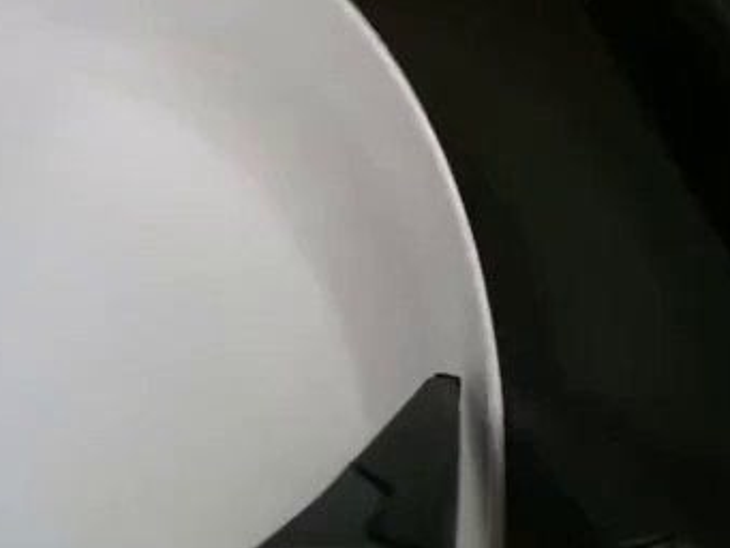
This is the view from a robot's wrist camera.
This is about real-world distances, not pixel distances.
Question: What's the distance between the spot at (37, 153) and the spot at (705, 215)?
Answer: 6.2 inches

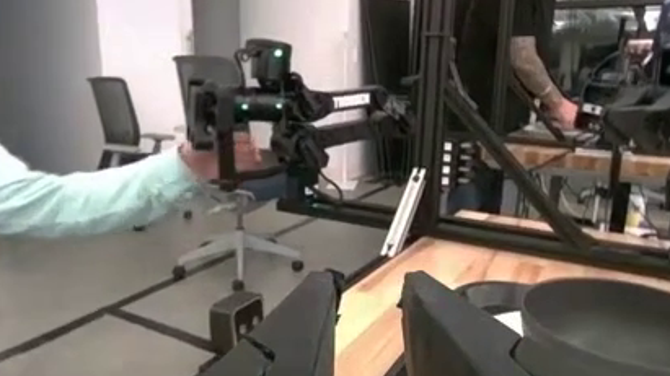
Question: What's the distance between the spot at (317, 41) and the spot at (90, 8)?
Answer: 62.5 inches

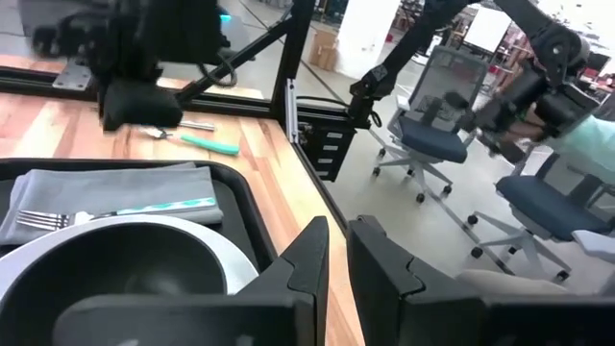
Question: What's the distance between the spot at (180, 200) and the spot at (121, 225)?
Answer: 4.6 inches

